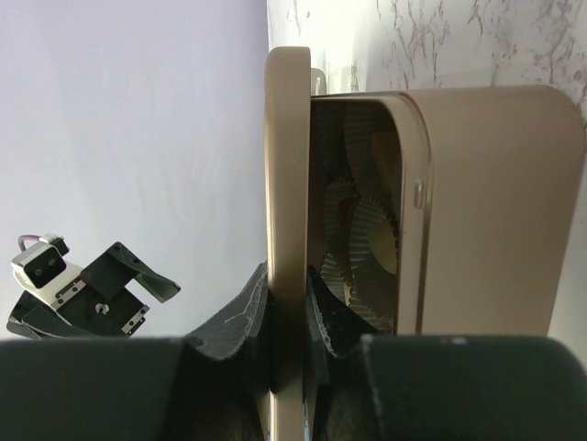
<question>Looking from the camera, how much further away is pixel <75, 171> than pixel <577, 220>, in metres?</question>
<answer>0.613 m</answer>
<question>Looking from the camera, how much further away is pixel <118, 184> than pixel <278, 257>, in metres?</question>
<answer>0.652 m</answer>
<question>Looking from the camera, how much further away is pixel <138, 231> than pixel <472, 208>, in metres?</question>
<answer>0.699 m</answer>
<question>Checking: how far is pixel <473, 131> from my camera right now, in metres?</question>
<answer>0.102 m</answer>
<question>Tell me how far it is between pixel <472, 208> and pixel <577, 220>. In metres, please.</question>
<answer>0.038 m</answer>
